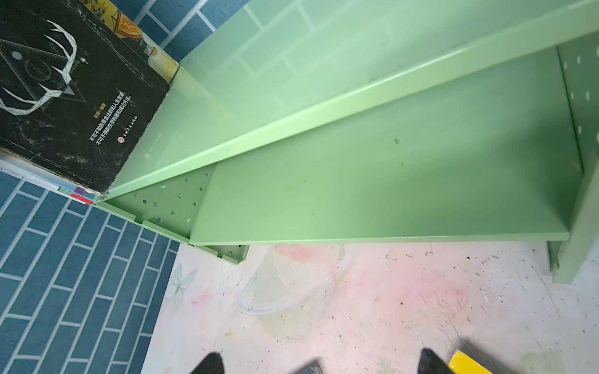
**Point 506,6 or point 387,331: which one is nearer the camera?**
Going with point 506,6.

**Quick one: depth of point 590,288, in metres?**
Point 590,288 sits about 0.221 metres away.

**If I'm looking through this camera, how far away is point 297,160, in metres?**
0.376 metres.

